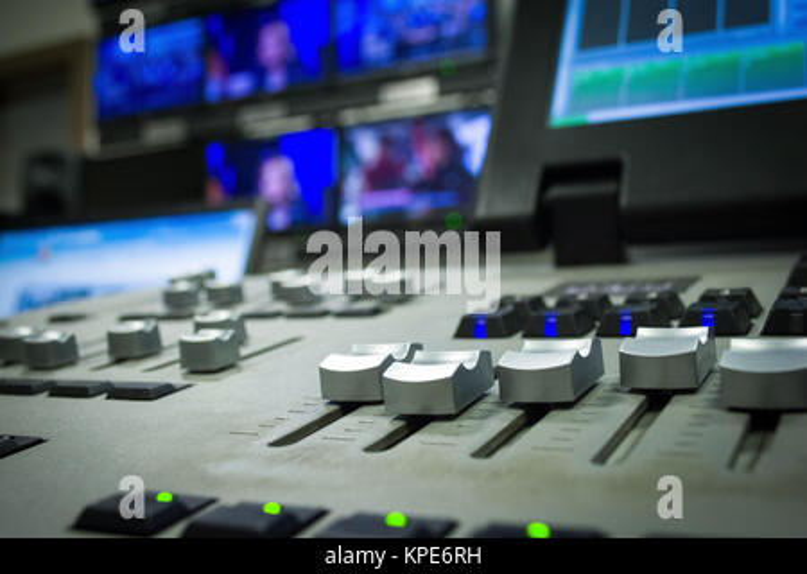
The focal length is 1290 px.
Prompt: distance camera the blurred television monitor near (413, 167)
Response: About 3.23 m.

